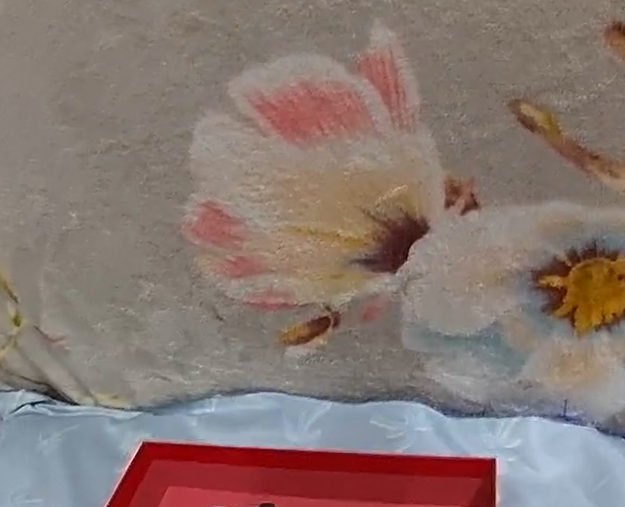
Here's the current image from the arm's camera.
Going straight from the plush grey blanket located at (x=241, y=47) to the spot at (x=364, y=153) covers 9 cm.
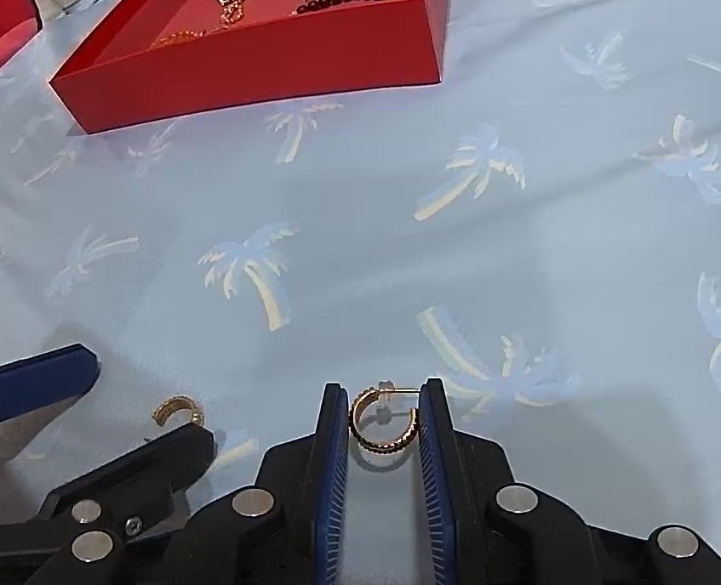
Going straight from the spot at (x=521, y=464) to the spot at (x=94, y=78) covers 30 cm.
